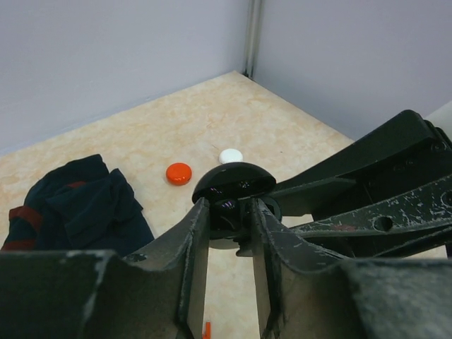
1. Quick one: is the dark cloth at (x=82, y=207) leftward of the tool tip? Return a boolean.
True
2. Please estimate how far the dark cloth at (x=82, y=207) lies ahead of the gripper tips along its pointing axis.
12.7 centimetres
